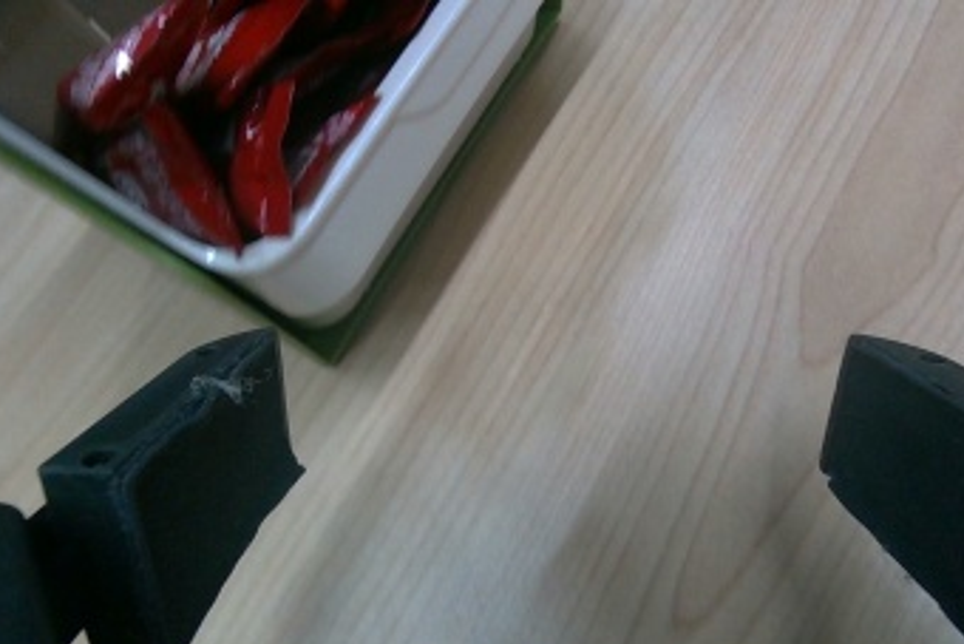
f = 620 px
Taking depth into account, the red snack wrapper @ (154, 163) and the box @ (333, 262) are 3 centimeters apart.
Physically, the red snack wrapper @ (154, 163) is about 2 centimeters in length.
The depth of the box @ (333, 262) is 12 centimeters.
